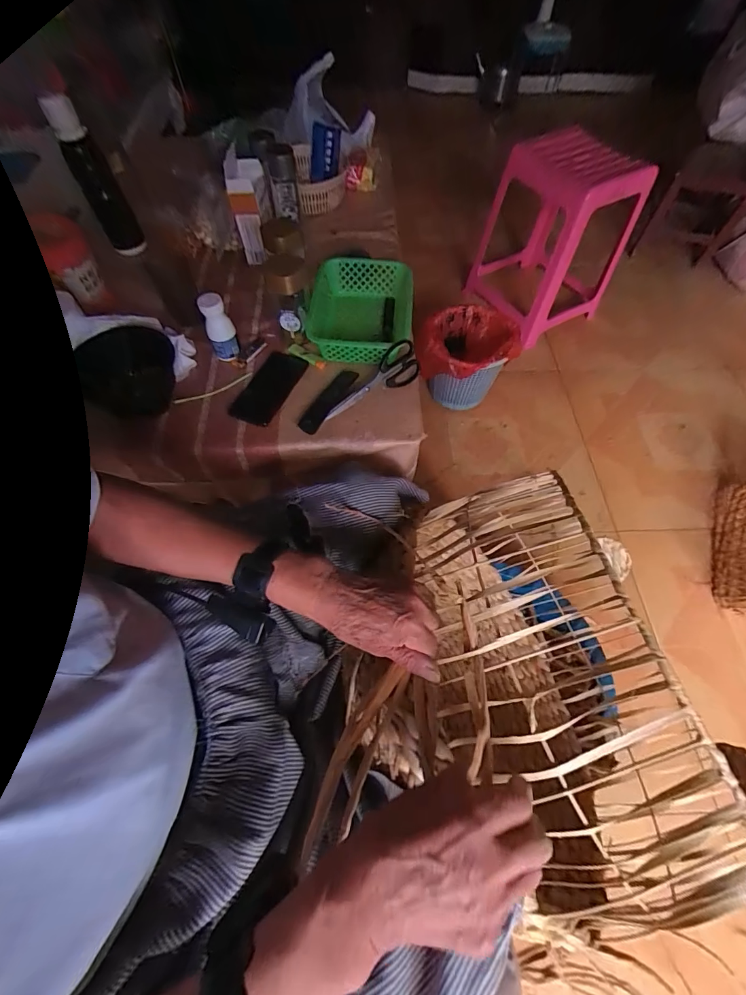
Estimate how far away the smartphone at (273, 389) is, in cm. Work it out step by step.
Opposite edges: (294, 355), (244, 421)
Actual span across the view ~ 14.8 cm
Span in pixels = sqrt((294 - 244)**2 + (421 - 355)**2) = 83 px
Focal length ~ 390 px
Depth = focal length * actual span / span in pixels = 390 * 14.8 / 83 = 69.5 cm
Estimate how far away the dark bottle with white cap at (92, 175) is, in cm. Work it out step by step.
Opposite edges: (48, 93), (138, 255)
Actual span across the view ~ 36.7 cm
Span in pixels = sqrt((138 - 48)**2 + (255 - 93)**2) = 185 px
Depth = focal length * actual span / span in pixels = 390 * 36.7 / 185 = 77.4 cm
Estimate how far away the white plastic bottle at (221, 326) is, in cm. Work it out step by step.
Opposite edges: (207, 292), (230, 361)
Actual span across the view ~ 12.7 cm
Span in pixels = sqrt((230 - 207)**2 + (361 - 292)**2) = 73 px
Depth = focal length * actual span / span in pixels = 390 * 12.7 / 73 = 67.8 cm
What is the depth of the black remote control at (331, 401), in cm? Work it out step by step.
Opposite edges: (355, 371), (301, 431)
Actual span across the view ~ 13.8 cm
Span in pixels = sqrt((355 - 301)**2 + (431 - 371)**2) = 81 px
Depth = focal length * actual span / span in pixels = 390 * 13.8 / 81 = 66.4 cm
